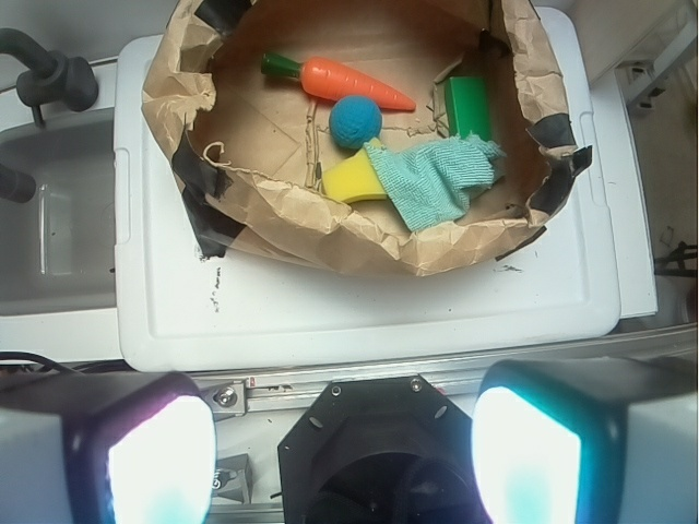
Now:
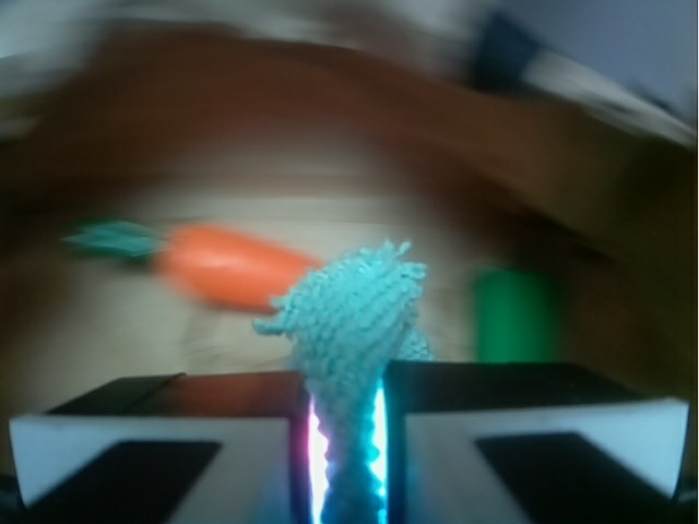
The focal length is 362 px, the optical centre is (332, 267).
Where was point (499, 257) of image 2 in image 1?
[461, 69]
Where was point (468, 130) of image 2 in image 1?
[440, 3]
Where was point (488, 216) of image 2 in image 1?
[454, 49]
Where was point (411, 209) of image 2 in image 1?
[410, 47]
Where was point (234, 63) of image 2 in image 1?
out of view
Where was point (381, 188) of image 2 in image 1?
[393, 38]
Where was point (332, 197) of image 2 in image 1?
[367, 44]
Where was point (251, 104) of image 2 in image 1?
out of view
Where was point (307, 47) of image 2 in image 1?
out of view
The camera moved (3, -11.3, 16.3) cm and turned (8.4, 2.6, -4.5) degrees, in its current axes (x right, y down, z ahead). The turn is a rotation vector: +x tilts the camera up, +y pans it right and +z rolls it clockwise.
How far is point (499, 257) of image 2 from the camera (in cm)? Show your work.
Match in image 1: (461, 69)
Lens distortion: too large to triangulate
Estimated depth ≈ 17.1 cm
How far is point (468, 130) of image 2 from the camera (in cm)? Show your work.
Match in image 1: (440, 3)
Lens distortion: too large to triangulate
Estimated depth ≈ 18.8 cm
